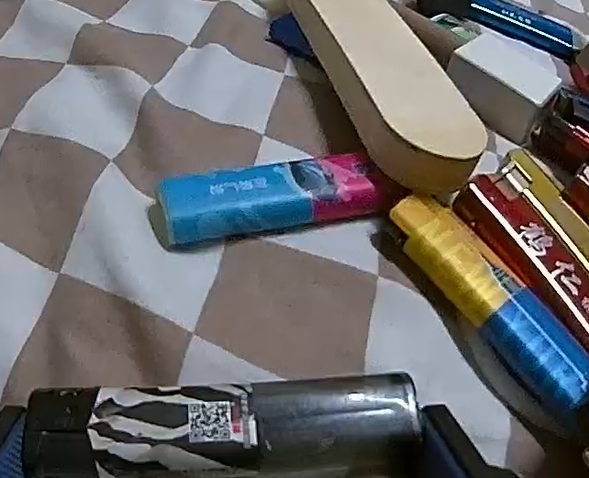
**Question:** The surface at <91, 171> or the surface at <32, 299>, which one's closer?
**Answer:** The surface at <32, 299>

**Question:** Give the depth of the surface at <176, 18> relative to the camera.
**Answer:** Around 0.213 metres

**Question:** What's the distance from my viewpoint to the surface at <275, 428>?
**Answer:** Around 0.104 metres

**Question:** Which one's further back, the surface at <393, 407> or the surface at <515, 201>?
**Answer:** The surface at <515, 201>

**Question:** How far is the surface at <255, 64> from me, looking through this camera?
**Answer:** Around 0.198 metres

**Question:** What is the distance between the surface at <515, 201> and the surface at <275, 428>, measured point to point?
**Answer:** Around 0.098 metres

